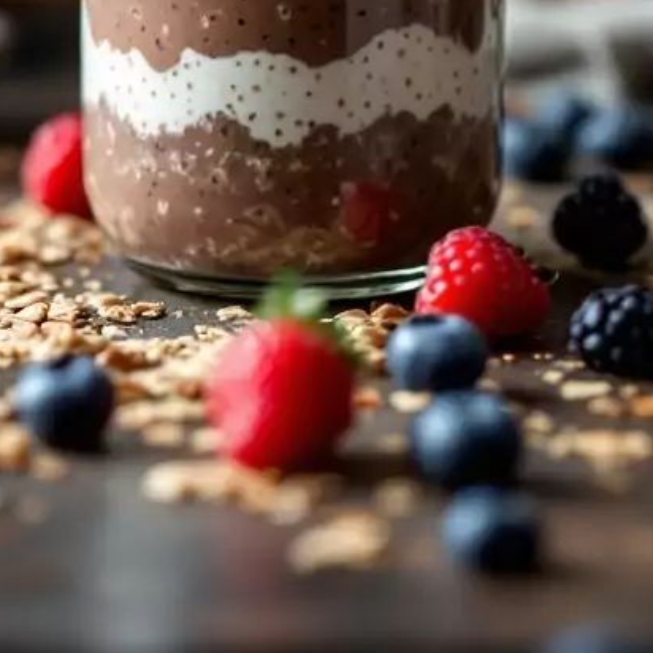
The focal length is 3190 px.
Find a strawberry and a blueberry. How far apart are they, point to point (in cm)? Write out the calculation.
Strawberry: at (282, 387), depth ≈ 48.1 cm
Blueberry: at (466, 439), depth ≈ 48.0 cm
Gap in the image plane ≈ 2.9 cm
Depth gap = 48.1 - 48.0 = 0.1 cm
Straight-line distance = √(gap in the image plane² + depth gap²) = √(2.9² + 0.1²) = 2.9 cm
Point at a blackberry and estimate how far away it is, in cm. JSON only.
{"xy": [625, 332], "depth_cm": 53.2}
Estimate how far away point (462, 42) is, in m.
0.57
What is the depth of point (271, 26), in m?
0.56
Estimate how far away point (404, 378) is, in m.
0.52
